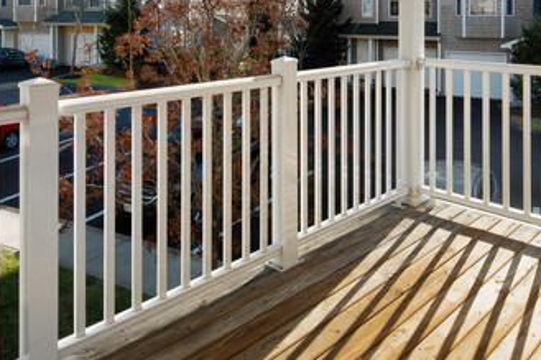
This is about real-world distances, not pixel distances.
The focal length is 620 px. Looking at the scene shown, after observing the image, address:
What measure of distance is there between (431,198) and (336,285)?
4.35ft

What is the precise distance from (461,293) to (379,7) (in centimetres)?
1681

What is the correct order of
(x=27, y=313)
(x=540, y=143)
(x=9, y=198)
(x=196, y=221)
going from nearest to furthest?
(x=27, y=313) → (x=196, y=221) → (x=9, y=198) → (x=540, y=143)

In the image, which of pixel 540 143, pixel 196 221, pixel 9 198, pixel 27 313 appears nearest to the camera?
pixel 27 313

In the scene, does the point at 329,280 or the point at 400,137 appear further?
the point at 400,137

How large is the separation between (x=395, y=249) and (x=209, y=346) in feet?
3.94

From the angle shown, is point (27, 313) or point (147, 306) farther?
point (147, 306)

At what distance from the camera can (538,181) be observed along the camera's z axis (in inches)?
450

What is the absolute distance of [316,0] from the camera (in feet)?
57.1

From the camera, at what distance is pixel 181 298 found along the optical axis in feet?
7.91

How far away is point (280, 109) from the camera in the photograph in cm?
271

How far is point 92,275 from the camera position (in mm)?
5353

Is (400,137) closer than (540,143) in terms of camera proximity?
Yes

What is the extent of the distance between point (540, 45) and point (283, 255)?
48.2 feet

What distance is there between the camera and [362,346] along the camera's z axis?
2.17m

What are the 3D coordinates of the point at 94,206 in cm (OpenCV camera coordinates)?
(-224, 32, 810)

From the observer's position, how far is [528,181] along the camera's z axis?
325 centimetres

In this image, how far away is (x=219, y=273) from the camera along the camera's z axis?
258cm

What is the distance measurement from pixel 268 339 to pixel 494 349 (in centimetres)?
78

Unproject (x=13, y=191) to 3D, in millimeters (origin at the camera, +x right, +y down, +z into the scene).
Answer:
(-3730, 151, 9276)

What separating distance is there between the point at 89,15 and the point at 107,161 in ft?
49.2

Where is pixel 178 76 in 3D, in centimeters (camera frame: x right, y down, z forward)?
(-92, -105, 620)

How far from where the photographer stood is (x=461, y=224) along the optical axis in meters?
3.35
